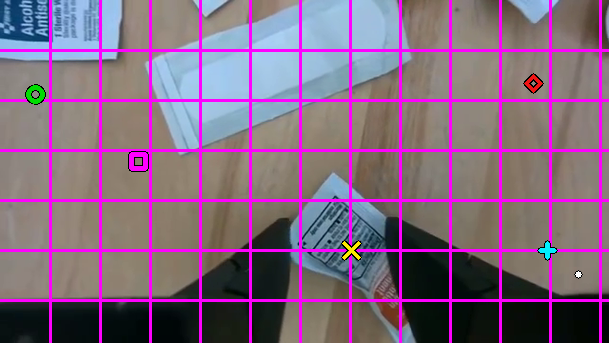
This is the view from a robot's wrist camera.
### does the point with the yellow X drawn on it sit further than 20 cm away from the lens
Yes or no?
No.

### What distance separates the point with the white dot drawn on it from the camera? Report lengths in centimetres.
About 10.5 cm from the camera.

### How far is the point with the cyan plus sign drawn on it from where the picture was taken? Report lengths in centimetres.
Approximately 10.5 cm.

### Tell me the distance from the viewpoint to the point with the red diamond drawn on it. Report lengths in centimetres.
The depth is 10.0 cm.

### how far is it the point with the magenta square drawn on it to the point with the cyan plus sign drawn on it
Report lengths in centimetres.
I'd say 14.2 cm.

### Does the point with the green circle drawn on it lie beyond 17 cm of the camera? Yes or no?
No.

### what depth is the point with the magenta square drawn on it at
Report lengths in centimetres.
I'd say 10.2 cm.

